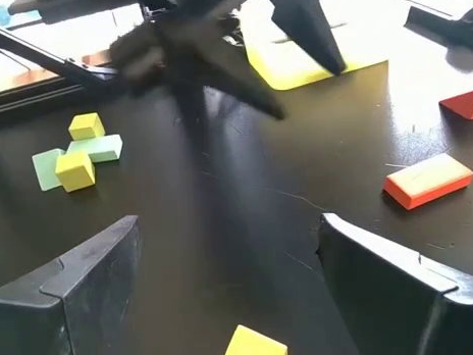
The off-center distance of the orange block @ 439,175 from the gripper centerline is 0.19m right.
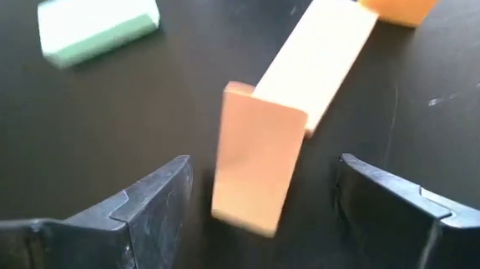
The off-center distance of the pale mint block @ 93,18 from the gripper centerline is 0.09m left.
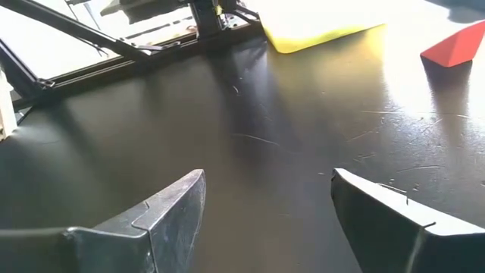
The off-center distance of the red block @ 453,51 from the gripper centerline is 0.20m right.
